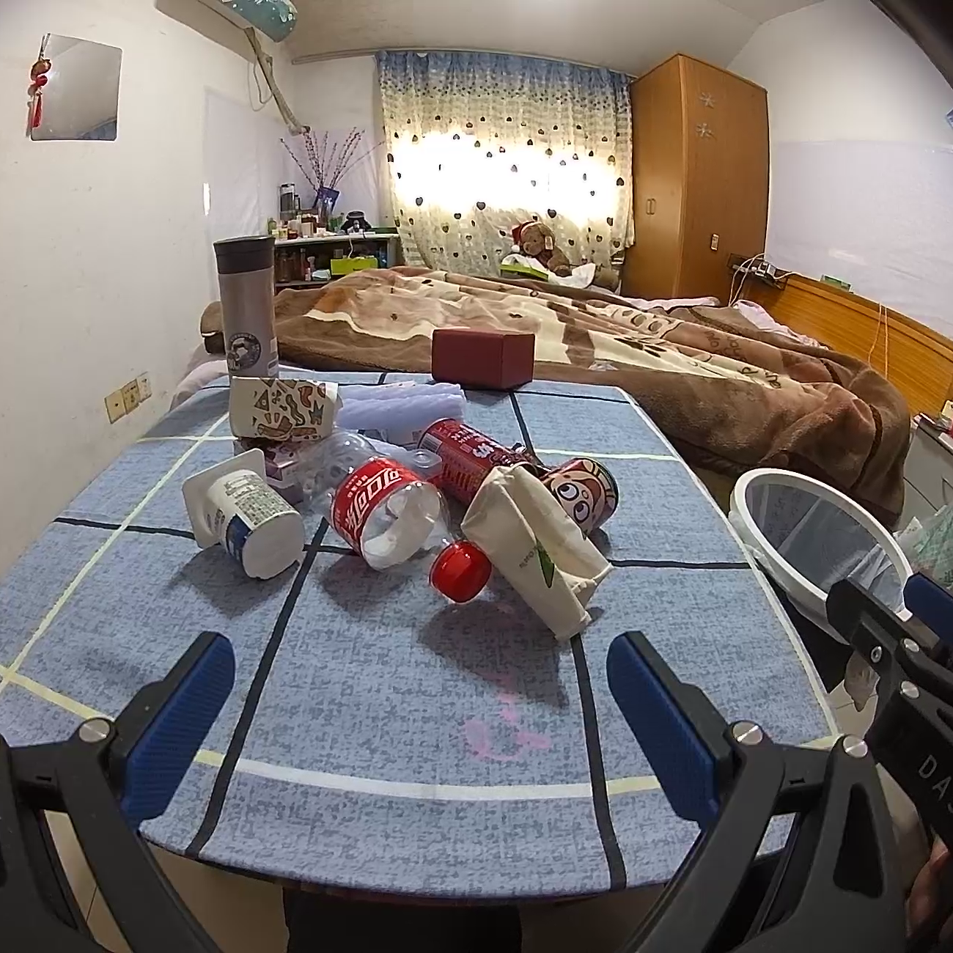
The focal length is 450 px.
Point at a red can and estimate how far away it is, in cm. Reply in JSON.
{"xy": [468, 454], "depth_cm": 30.5}
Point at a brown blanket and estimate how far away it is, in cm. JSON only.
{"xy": [740, 398], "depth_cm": 71.5}
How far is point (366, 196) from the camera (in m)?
2.249
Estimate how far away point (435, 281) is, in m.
1.609
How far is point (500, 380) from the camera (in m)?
0.503
